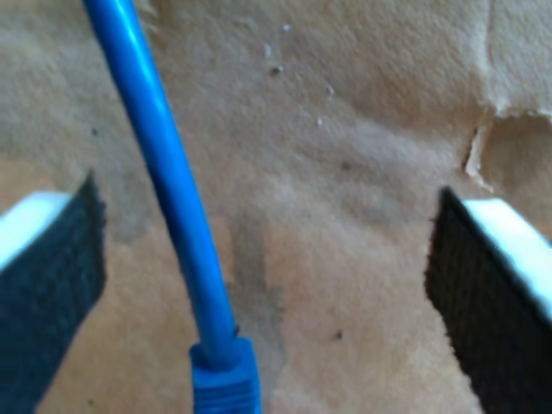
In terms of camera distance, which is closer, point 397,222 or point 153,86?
point 153,86

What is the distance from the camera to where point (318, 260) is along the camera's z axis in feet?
0.322

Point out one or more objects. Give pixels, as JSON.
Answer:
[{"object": "cable", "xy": [173, 198]}]

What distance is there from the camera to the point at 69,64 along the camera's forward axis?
85 millimetres

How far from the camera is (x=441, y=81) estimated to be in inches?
3.50

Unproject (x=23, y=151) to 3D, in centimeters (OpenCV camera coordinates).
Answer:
(-4.3, -0.9, 8.9)

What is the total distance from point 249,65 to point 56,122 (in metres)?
0.033

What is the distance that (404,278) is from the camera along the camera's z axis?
10.0cm

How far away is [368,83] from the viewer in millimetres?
88

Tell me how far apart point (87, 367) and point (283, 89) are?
0.067 metres

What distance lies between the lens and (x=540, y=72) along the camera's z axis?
0.089m

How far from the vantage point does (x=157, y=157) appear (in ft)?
0.222

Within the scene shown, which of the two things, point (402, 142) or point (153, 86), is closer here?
point (153, 86)

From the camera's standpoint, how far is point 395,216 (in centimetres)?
9.6

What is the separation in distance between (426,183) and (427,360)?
0.123ft

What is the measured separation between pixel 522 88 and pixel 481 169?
0.050 feet

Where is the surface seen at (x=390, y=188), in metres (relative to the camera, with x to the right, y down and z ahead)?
(0.019, -0.003, 0.094)
